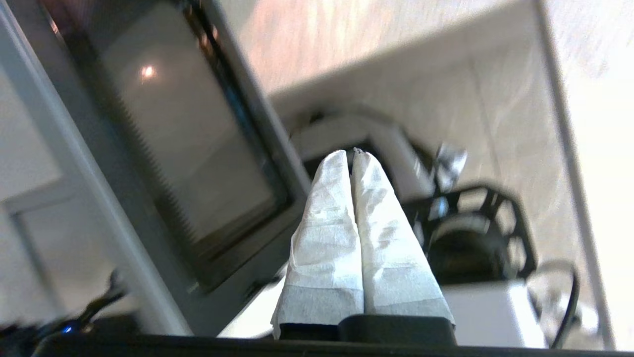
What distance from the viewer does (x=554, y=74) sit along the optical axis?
13.55 inches

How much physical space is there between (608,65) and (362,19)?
27.0 centimetres

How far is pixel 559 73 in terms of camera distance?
0.34m

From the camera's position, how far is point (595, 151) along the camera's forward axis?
1.150 feet

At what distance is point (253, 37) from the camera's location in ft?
1.43

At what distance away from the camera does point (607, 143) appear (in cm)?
34.4

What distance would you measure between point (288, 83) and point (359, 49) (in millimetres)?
107

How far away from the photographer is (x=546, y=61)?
0.34 m

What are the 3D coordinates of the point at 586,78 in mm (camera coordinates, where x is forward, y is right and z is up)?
(335, 290, 111)

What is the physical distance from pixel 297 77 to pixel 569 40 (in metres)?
0.31

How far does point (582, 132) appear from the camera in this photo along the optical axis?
0.35 m

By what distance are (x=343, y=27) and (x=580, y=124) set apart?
29.7 centimetres

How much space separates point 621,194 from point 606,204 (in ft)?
0.06

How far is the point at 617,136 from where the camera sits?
0.34 m

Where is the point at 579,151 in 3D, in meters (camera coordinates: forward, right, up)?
(0.355, 0.300, 0.034)

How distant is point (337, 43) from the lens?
0.40 meters

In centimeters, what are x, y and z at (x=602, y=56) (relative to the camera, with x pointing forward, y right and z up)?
(32.5, 29.9, 13.1)
